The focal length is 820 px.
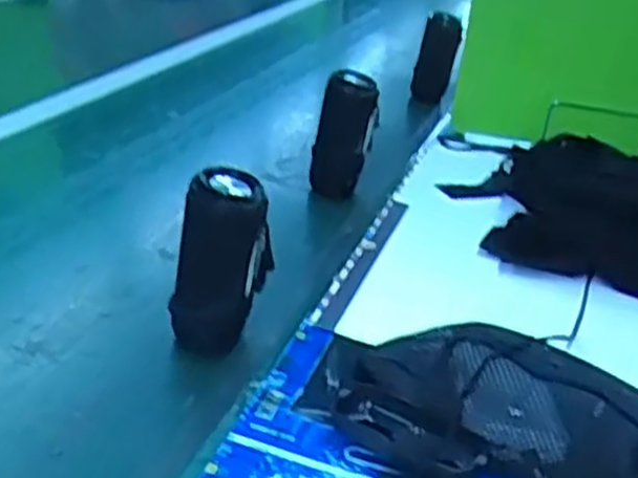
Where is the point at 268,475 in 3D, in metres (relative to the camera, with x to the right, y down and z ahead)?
(-0.034, 0.158, 0.544)

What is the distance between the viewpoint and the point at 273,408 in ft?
1.97

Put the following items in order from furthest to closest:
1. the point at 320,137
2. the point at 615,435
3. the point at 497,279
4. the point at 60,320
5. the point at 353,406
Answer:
1. the point at 320,137
2. the point at 497,279
3. the point at 60,320
4. the point at 353,406
5. the point at 615,435

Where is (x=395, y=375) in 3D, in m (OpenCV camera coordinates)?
(0.058, 0.104, 0.621)

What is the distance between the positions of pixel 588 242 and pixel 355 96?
29.6 cm

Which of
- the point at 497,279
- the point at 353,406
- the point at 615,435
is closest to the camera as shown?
the point at 615,435

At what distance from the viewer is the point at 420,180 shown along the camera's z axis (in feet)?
3.29

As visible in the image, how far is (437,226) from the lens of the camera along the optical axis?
90.4 cm

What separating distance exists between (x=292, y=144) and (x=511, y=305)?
37.9 cm

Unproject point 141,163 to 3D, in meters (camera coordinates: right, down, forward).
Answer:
(-0.213, -0.091, 0.979)

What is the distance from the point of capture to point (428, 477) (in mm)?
542

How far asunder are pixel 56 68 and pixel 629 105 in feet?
4.06

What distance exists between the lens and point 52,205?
819 mm

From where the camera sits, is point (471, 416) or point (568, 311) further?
point (568, 311)

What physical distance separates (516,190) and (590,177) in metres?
0.08

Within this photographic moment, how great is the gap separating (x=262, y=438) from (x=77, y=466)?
5.01 inches

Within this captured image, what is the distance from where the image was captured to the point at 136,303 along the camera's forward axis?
71.3 cm

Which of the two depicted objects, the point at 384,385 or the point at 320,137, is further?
the point at 320,137

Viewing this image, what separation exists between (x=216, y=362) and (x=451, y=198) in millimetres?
414

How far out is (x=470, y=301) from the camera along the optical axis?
897 mm

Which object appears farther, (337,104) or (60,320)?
(337,104)

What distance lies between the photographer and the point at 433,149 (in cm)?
109.7

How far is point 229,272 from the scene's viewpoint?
63.4 cm
